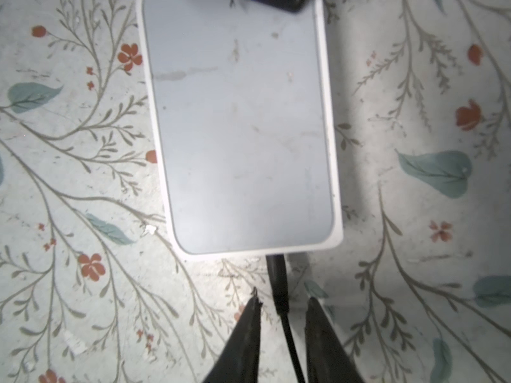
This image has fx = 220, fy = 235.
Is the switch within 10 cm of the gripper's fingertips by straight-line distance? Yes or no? yes
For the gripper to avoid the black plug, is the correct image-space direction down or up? down
